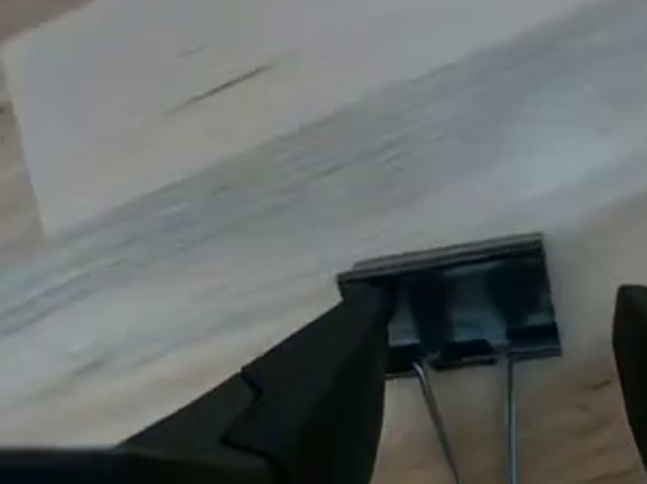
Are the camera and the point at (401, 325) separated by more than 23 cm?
No
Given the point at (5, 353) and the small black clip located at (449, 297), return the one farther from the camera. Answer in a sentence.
Looking at the point at (5, 353) and the small black clip located at (449, 297), the one further back is the point at (5, 353).
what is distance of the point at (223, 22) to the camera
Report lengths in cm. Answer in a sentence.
Relative to the camera, the point at (223, 22) sits at a depth of 13.7 cm.
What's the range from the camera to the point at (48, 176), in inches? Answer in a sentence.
In this image, the depth of the point at (48, 176) is roughly 5.7 in.
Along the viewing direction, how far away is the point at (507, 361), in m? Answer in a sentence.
The distance between the lens and the point at (507, 361) is 0.114 m.
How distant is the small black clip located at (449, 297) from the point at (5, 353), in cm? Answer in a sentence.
The direct distance between the point at (5, 353) and the small black clip located at (449, 297) works out to 8.5 cm.
